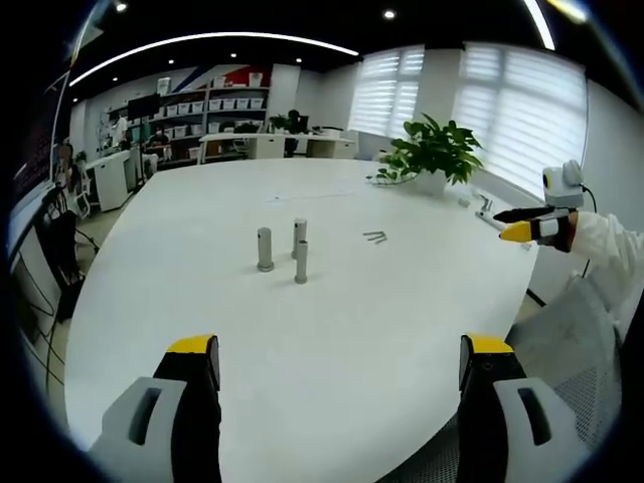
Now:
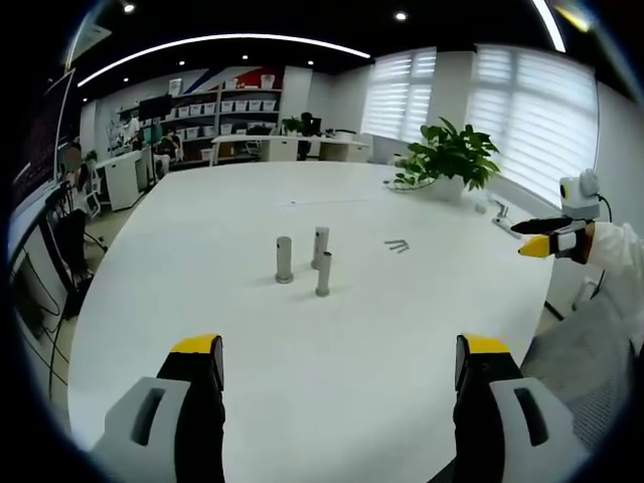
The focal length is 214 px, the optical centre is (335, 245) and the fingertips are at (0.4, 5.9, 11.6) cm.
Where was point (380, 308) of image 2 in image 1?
[357, 295]
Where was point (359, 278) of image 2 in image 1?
[337, 267]
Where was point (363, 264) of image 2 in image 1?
[342, 254]
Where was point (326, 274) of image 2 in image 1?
[303, 262]
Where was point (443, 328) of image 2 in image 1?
[422, 318]
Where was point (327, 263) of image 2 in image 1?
[303, 251]
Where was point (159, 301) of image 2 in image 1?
[150, 294]
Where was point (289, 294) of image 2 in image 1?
[270, 281]
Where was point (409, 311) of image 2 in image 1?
[385, 299]
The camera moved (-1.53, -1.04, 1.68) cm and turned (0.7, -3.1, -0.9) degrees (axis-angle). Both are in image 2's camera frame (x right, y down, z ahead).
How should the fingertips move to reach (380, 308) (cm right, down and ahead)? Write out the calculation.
In image 1: (357, 295)
Lens distortion: too large to triangulate
Depth ≈ 27.4 cm
Right of the camera ≈ 6.1 cm
Down from the camera ≈ 8.5 cm
Offset = (right, down, depth) − fingertips = (6.1, 8.5, 27.4) − (0.4, 5.9, 11.6) = (5.7, 2.6, 15.8) cm
Between the fingers? no
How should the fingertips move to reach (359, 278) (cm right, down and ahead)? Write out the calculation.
In image 1: (337, 267)
Lens distortion: too large to triangulate
Depth ≈ 32.3 cm
Right of the camera = (x − centre x) × depth ÷ focal length = (359 − 335) × 32.3 ÷ 214 = 3.6 cm
Down from the camera = (y − centre y) × depth ÷ focal length = (278 − 245) × 32.3 ÷ 214 = 5.0 cm
Offset = (right, down, depth) − fingertips = (3.6, 5.0, 32.3) − (0.4, 5.9, 11.6) = (3.2, -0.9, 20.7) cm
Between the fingers? no
